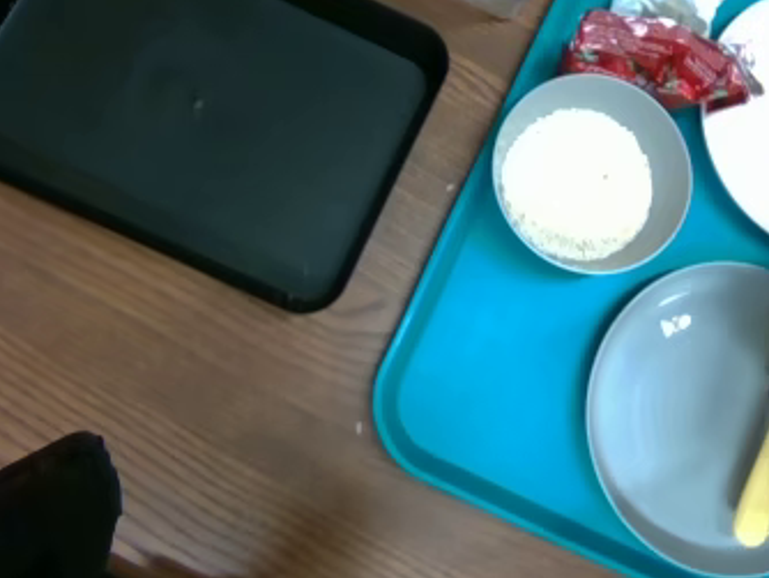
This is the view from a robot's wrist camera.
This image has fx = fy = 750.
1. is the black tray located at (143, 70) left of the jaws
yes
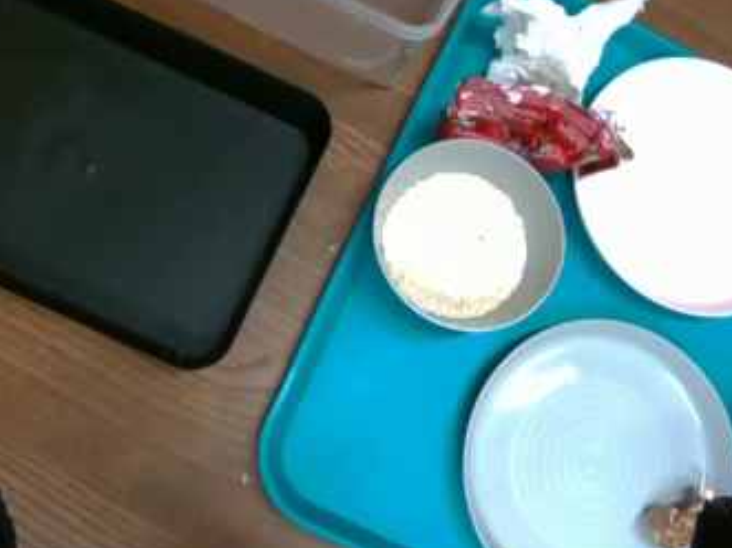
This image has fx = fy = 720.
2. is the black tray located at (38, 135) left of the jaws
yes
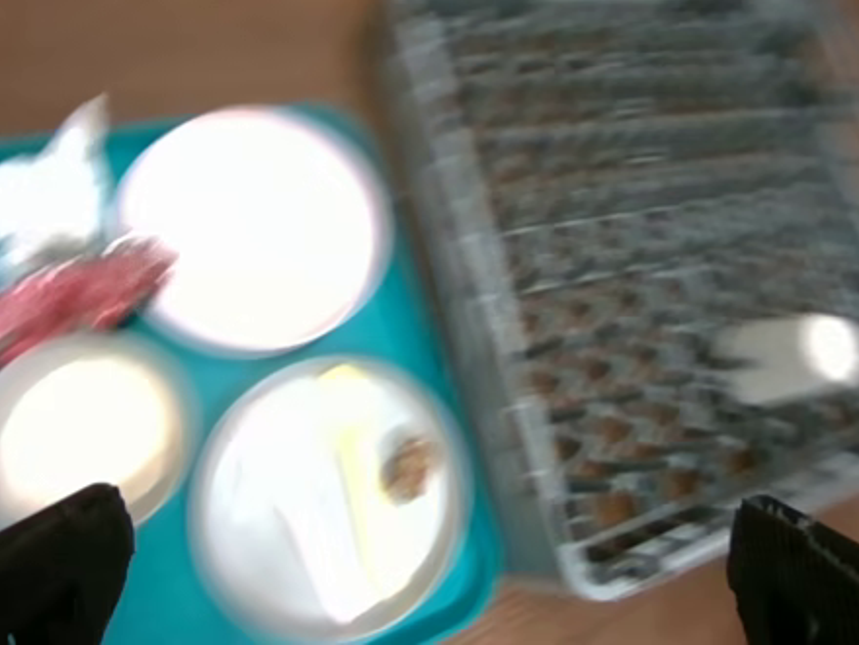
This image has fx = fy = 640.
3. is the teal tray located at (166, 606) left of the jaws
yes
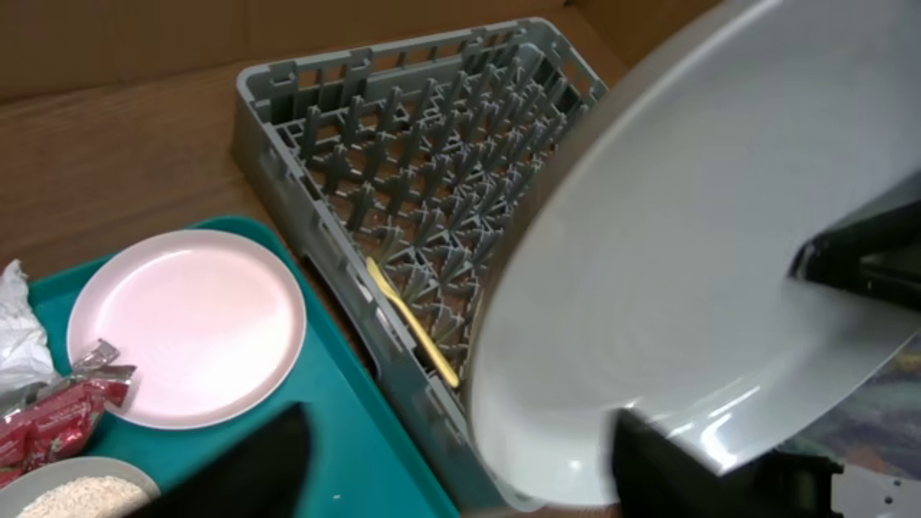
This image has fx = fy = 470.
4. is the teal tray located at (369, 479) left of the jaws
yes
